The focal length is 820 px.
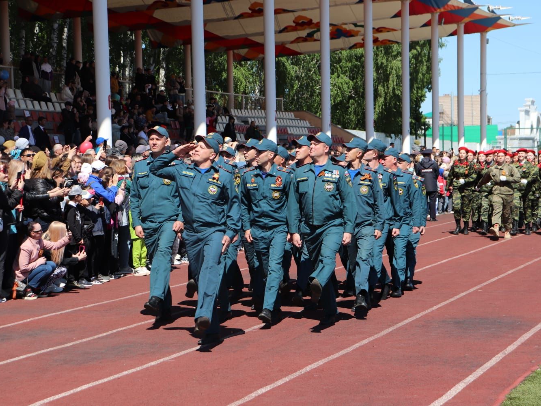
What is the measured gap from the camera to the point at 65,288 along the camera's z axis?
12150 mm

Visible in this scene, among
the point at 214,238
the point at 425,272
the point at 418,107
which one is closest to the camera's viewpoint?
the point at 214,238

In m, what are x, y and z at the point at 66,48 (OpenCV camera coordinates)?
(-10.12, -7.65, 40.84)

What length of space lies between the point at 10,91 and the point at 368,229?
1608 cm

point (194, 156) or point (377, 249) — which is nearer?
point (194, 156)

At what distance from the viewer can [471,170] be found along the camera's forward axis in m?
19.6

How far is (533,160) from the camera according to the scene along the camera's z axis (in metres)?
20.7

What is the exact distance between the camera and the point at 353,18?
38916 mm

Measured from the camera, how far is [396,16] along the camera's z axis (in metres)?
38.2

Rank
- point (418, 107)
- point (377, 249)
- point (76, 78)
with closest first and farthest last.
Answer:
point (377, 249)
point (76, 78)
point (418, 107)

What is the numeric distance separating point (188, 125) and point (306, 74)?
108 feet

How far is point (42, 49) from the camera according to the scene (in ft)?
146

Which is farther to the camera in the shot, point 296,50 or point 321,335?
point 296,50

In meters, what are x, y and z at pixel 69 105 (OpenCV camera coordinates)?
(-5.32, -2.58, 21.78)

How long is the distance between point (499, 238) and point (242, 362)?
42.9 feet

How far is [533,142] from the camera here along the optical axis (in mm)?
57709

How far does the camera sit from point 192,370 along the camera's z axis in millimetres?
7188

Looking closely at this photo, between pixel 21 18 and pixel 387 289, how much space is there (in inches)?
1038

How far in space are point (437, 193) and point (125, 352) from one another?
1832 cm

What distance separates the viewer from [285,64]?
5687 centimetres

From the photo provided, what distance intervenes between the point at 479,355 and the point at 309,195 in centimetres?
257

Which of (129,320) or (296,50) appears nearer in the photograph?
(129,320)

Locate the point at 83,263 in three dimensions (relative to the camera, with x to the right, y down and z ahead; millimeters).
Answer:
(-2811, 906, 12383)
